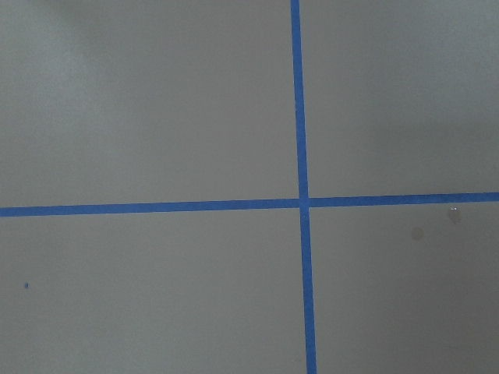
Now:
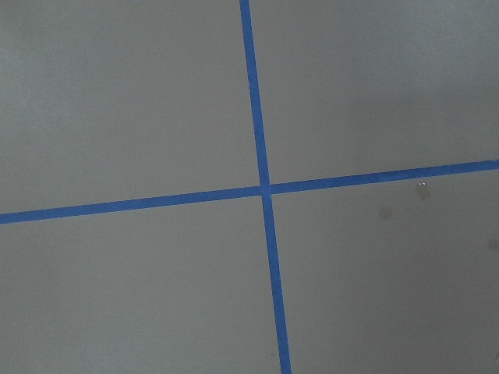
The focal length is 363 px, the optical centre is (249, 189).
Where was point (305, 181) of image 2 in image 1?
[342, 197]
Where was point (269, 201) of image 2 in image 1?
[306, 213]
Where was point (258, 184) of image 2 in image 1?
[297, 196]
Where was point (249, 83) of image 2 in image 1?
[296, 102]
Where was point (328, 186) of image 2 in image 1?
[364, 204]
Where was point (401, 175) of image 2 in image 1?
[435, 199]
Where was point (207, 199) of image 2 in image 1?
[248, 207]
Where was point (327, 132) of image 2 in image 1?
[366, 153]
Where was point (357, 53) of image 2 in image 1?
[399, 81]
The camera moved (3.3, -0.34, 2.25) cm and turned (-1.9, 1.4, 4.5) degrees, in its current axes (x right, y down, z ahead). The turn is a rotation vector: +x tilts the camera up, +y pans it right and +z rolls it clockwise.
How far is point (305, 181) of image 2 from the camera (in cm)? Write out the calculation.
Same point in image 1: (342, 197)
Lens distortion: small
Corrected for the turn = (342, 197) rotated by (1.9, -1.4, -4.5) degrees = (332, 178)
Shift in x = 332 - 305 = 27 px
Pixels from centre = 332 - 249 = 83 px
Depth = (focal length · move right - pixels from centre · move ahead) / shift = (363 · 3.3 - 83 · 2.25) / 27 = (1197.9 - 186.75) / 27 = 1011.15 / 27 = 37.4 cm
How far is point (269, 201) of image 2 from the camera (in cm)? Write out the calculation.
Same point in image 1: (306, 213)
Lens distortion: small
Corrected for the turn = (306, 213) rotated by (1.9, -1.4, -4.5) degrees = (298, 197)
Shift in x = 298 - 269 = 29 px
Pixels from centre = 298 - 249 = 49 px
Depth = (focal length · move right - pixels from centre · move ahead) / shift = (363 · 3.3 - 49 · 2.25) / 29 = (1197.9 - 110.25) / 29 = 1087.65 / 29 = 37.5 cm
